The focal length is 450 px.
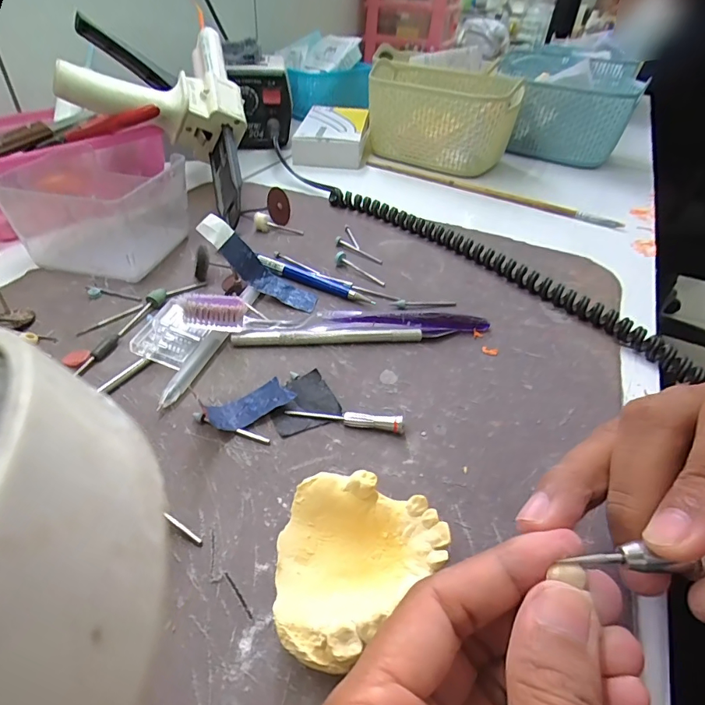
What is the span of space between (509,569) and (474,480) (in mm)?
85

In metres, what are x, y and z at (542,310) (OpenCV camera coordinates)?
(0.133, -0.029, 0.316)

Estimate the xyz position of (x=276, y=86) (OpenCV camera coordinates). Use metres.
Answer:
(-0.086, -0.302, 0.508)

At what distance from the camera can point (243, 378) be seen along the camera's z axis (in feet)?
0.808

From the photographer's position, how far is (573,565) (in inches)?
4.74

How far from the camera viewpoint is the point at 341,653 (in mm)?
134

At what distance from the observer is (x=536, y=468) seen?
8.38 inches

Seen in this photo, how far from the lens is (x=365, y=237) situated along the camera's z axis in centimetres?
38.1

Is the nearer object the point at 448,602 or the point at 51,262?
the point at 448,602

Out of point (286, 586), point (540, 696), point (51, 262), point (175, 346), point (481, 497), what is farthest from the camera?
point (51, 262)

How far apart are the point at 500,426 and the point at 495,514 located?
52mm

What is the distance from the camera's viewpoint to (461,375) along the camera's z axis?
25.7 centimetres

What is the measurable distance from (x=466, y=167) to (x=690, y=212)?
1055 mm

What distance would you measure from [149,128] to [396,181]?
0.871 ft

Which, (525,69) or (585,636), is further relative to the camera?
(525,69)

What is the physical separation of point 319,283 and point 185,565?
204mm

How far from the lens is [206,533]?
178 millimetres

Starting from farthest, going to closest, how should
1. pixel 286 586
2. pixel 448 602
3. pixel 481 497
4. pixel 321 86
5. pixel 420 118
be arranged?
pixel 321 86 > pixel 420 118 > pixel 481 497 > pixel 286 586 > pixel 448 602

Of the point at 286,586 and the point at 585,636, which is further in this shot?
the point at 286,586

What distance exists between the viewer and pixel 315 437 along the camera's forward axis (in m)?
0.218

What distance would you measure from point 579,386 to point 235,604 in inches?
8.25

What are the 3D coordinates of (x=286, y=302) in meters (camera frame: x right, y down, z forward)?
(-0.045, -0.033, 0.300)

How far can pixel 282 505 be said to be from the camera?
19.0 centimetres
